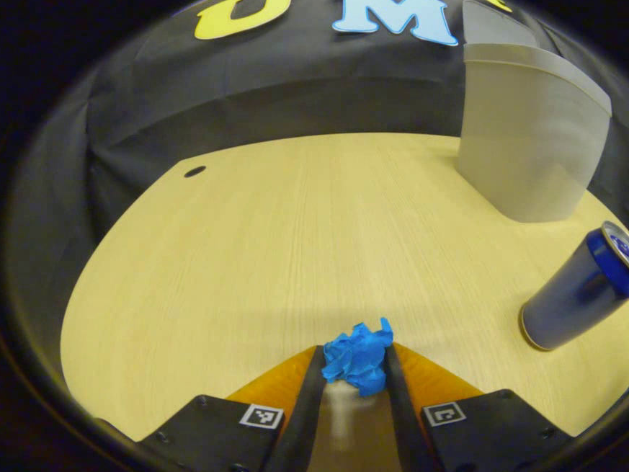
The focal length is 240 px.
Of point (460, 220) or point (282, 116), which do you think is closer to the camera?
point (460, 220)

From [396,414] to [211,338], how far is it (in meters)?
0.16

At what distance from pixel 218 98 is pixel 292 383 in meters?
0.70

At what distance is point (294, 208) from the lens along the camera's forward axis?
29.9 cm

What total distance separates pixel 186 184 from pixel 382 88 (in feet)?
1.75

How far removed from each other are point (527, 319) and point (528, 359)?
0.04 metres

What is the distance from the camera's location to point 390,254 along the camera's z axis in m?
0.22

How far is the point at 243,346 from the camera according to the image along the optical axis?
16.0cm

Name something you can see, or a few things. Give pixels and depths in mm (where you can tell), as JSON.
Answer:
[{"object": "pop can", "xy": [581, 287]}, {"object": "desktop", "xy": [295, 243], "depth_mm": 246}, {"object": "blue crumpled paper", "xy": [358, 357], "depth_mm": 118}]

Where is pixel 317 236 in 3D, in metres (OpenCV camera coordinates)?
(0.003, 0.001, 0.251)

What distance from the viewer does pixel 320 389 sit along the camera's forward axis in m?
0.10

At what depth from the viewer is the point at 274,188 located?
1.149 feet

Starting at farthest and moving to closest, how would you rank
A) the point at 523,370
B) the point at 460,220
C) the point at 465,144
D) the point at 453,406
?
the point at 465,144 > the point at 460,220 > the point at 523,370 > the point at 453,406

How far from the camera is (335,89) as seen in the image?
0.49 m

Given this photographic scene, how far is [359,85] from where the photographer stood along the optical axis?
46.9cm

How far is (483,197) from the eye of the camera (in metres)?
0.29

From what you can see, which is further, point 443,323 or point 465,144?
point 465,144

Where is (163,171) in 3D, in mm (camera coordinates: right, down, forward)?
(-525, -251, 634)
